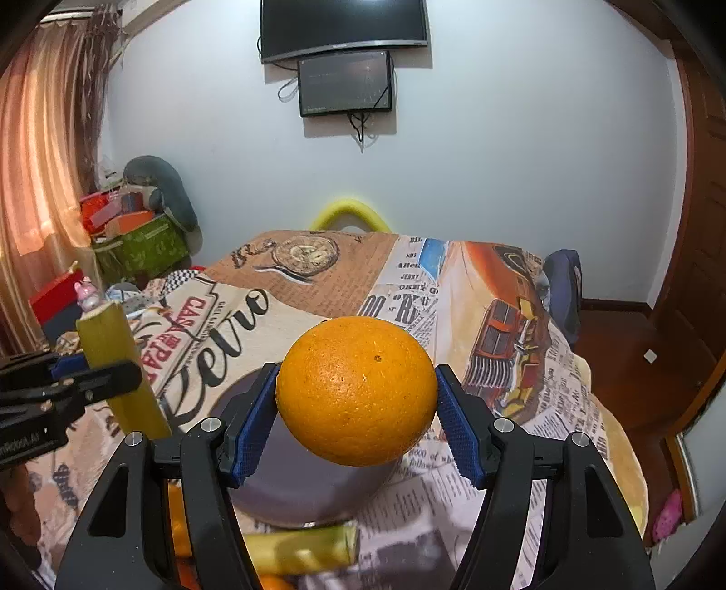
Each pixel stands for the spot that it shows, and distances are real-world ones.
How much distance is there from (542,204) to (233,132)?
153.6 centimetres

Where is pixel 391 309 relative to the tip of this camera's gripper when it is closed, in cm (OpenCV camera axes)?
(5.3, -2.3, 27.9)

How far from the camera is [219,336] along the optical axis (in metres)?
0.356

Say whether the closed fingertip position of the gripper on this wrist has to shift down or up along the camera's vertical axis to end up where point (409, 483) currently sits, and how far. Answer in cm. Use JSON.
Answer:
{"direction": "down", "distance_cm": 12.1}

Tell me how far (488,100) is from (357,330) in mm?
1291

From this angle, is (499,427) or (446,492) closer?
(499,427)

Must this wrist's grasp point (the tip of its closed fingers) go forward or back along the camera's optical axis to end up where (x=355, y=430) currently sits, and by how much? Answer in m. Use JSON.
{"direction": "back", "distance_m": 0.046}

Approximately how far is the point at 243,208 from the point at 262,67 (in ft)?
2.430

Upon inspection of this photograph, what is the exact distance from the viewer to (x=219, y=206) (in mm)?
1330

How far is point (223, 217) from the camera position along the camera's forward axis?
1360mm

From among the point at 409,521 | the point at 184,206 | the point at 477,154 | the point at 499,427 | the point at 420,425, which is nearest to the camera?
the point at 499,427

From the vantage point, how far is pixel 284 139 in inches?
43.86

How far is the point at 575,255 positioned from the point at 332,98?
1.274 metres

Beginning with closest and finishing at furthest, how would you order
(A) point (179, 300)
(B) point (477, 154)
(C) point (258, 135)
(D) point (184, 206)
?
(A) point (179, 300) → (B) point (477, 154) → (C) point (258, 135) → (D) point (184, 206)

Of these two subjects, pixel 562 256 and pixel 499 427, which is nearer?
pixel 499 427

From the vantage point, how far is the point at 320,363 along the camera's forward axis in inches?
3.74

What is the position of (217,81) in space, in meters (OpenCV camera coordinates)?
(-0.690, -1.099, 0.962)

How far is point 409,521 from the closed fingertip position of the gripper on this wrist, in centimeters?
15.6

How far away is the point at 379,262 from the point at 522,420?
1.221 ft

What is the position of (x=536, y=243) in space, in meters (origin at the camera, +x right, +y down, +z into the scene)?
(0.907, -0.283, 1.173)

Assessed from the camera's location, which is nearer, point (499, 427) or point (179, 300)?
point (499, 427)

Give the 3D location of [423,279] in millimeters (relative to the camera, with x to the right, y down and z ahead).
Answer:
(113, -35, 455)

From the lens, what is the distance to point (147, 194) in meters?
1.120

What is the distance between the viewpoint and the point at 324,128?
1066mm

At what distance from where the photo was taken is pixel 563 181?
3.197ft

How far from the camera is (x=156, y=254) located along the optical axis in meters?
1.207

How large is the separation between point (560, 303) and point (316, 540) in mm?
1294
